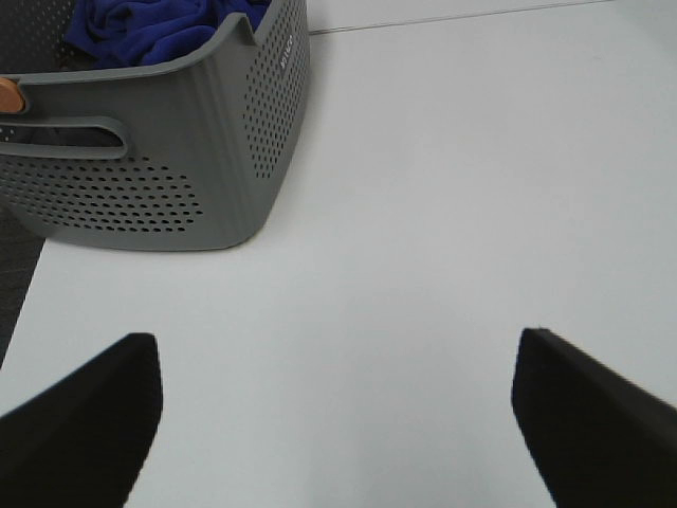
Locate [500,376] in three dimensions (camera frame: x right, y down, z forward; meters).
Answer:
(0.117, 0.104, 0.374)

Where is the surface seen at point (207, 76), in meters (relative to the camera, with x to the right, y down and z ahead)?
(-0.082, -0.098, 0.334)

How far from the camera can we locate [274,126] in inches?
18.51

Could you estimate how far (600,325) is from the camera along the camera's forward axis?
395 millimetres

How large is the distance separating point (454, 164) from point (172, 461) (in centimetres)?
35.8

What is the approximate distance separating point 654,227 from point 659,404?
42.7 cm

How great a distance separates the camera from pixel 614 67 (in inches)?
23.81

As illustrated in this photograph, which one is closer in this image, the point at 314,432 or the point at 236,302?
the point at 314,432

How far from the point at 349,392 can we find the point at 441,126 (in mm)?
310

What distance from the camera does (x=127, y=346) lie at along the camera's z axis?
107 mm

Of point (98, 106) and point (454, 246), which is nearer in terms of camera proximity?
point (98, 106)

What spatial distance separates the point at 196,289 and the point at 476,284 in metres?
0.234

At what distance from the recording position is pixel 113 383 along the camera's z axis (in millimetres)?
97

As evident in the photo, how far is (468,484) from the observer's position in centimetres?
33.1

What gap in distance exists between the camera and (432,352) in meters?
0.389

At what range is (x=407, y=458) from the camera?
0.343 metres

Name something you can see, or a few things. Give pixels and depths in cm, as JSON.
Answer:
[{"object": "grey basket", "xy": [213, 160], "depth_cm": 38.2}]

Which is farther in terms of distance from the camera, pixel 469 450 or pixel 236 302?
pixel 236 302
